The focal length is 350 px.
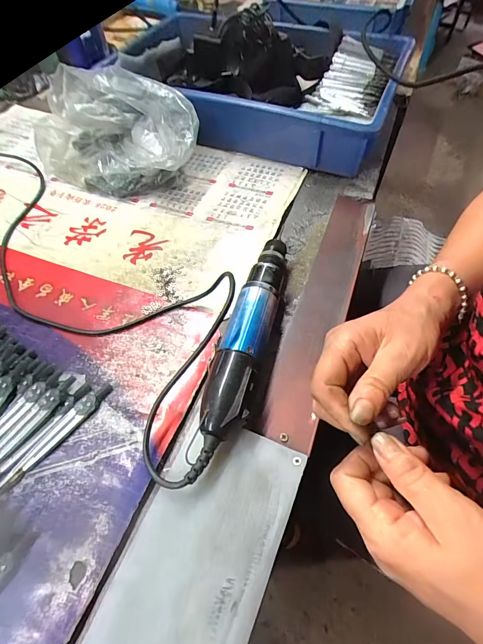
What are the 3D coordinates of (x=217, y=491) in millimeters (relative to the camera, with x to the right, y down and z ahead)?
(-17, 125, 254)

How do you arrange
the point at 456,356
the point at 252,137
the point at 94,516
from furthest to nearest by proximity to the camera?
the point at 252,137, the point at 456,356, the point at 94,516

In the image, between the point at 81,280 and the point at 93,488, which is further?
the point at 81,280

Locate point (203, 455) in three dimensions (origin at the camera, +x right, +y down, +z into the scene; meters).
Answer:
(-0.027, 0.098, 0.252)

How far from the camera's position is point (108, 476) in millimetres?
270

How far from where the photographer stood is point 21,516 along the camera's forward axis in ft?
0.837

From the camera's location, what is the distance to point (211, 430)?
256mm

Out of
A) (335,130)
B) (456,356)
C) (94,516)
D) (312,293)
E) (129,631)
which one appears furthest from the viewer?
(335,130)

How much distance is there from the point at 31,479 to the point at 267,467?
18.5 cm

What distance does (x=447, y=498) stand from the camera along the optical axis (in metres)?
0.186

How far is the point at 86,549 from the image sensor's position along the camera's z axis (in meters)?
0.243

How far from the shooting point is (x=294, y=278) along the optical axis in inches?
14.82

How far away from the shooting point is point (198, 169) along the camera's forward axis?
48.7cm

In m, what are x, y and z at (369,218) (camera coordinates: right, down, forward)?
(0.154, -0.125, 0.415)

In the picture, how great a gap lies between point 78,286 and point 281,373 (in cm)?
23.9

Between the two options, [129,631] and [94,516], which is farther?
[94,516]

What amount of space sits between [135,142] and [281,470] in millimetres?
415

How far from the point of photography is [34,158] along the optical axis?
0.503 meters

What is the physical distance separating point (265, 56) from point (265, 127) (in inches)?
5.94

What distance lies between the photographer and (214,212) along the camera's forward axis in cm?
43.6

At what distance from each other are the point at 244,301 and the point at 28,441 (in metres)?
0.212

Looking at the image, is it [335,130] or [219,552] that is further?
[335,130]

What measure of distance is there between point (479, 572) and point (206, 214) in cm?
40.2
